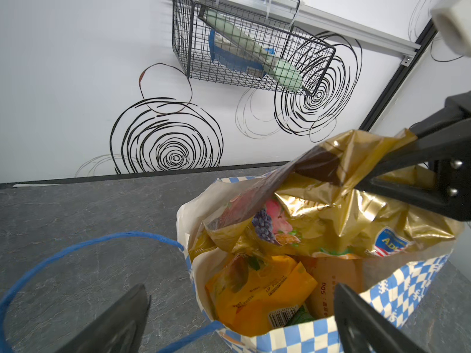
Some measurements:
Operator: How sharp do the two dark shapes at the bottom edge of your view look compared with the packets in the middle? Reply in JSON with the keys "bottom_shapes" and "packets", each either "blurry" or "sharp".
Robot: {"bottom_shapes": "blurry", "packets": "sharp"}
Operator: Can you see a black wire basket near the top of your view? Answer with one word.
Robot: Yes
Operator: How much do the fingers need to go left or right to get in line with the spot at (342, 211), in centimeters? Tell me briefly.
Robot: Approximately 9.9 centimetres right.
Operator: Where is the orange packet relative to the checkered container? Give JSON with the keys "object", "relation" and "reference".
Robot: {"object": "orange packet", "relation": "in", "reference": "checkered container"}
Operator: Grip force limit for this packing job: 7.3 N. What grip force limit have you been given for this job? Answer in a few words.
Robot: 7.3 N
